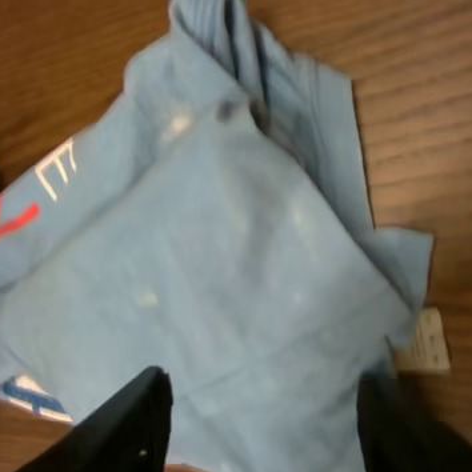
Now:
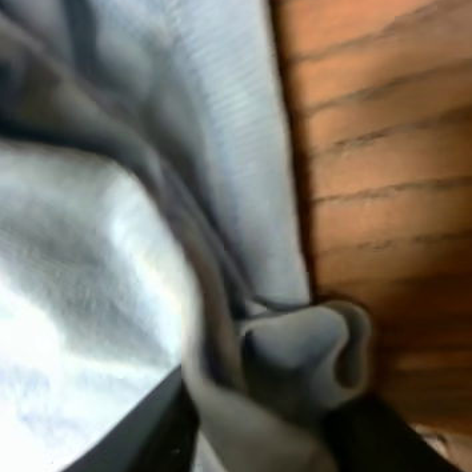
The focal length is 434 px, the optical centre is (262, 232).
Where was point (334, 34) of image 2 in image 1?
[376, 115]
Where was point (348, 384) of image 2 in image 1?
on the gripper
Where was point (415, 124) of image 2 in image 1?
[410, 153]
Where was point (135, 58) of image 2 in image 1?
[287, 120]
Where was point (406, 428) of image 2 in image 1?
on the gripper
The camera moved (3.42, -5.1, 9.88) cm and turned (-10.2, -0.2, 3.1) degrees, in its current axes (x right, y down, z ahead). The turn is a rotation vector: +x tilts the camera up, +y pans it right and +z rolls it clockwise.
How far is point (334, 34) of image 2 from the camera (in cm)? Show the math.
Same point in image 1: (376, 115)
Lens distortion: small
Corrected for the turn = (376, 115) rotated by (10.2, 0.2, -3.1) degrees = (376, 20)
Shift in x = 376 - 334 = 42 px
Pixels from centre = 376 - 262 = 114 px
Depth = (focal length * move right - pixels from centre * move ahead) / shift = (434 * 3.42 - 114 * 9.88) / 42 = (1484.28 - 1126.32) / 42 = 357.96 / 42 = 8.5 cm
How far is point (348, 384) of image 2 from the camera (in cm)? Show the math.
Same point in image 1: it moves with the camera, so can't triangulate
Depth ~ 8.6 cm
